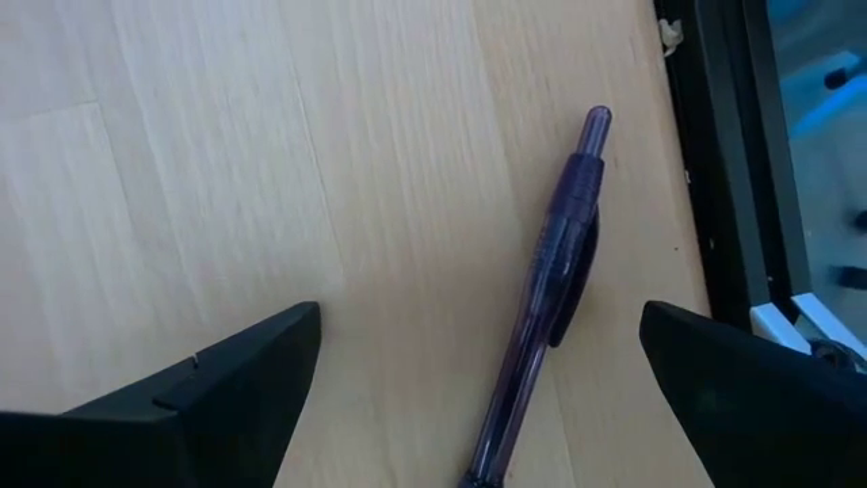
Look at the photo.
distance from camera to the purple pen	10.5 centimeters
fingertip centering move for the purple pen	1.7 centimeters to the right, 1.0 centimeters up
